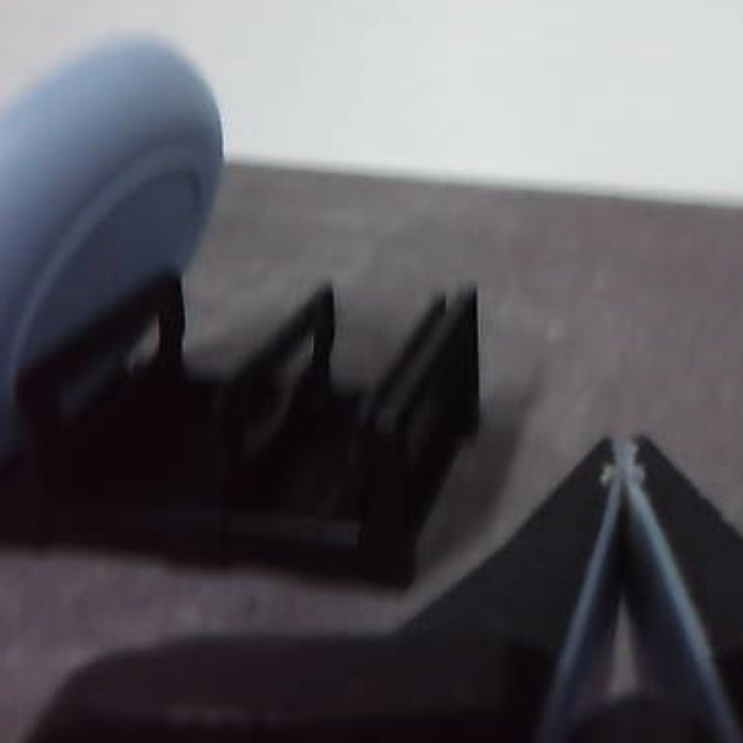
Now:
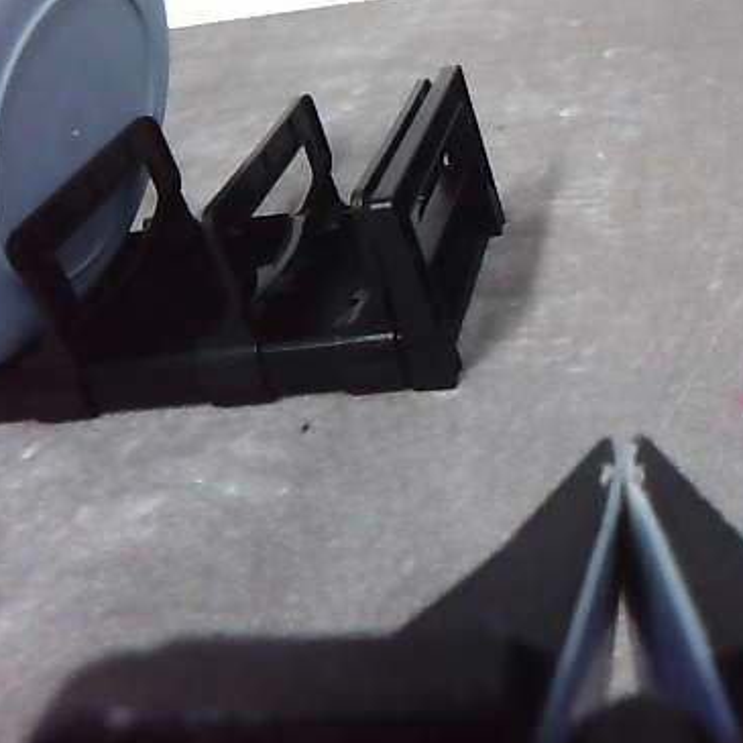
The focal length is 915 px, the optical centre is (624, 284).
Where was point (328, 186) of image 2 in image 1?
[324, 365]
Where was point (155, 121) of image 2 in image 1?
[179, 273]
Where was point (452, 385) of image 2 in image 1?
[405, 585]
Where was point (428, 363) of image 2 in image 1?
[387, 559]
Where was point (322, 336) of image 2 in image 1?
[291, 518]
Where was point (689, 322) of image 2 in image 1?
hidden
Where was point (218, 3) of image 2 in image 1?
[244, 148]
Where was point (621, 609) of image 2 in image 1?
on the gripper
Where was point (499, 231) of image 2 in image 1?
[473, 433]
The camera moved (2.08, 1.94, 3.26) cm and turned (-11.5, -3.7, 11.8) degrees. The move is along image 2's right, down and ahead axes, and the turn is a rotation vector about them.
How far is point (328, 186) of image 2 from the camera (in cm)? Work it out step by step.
In image 1: (324, 365)
Lens distortion: small
With the camera's turn undone = (324, 365) rotated by (11.5, 3.7, -11.8) degrees = (393, 235)
Disparity in x = 393 - 328 = 65 px
Pixels from centre = 393 - 624 = -231 px
Depth = (focal length · move right - pixels from centre · move ahead) / disparity = (915 · 2.08 - (-231) · 3.26) / 65 = (1903.2 - (-753.06)) / 65 = 2656.26 / 65 = 40.9 cm
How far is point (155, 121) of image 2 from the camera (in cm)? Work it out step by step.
In image 1: (179, 273)
Lens distortion: small
With the camera's turn undone = (179, 273) rotated by (11.5, 3.7, -11.8) degrees = (233, 176)
Disparity in x = 233 - 155 = 78 px
Pixels from centre = 233 - 624 = -391 px
Depth = (focal length · move right - pixels from centre · move ahead) / disparity = (915 · 2.08 - (-391) · 3.26) / 78 = (1903.2 - (-1274.66)) / 78 = 3177.86 / 78 = 40.7 cm
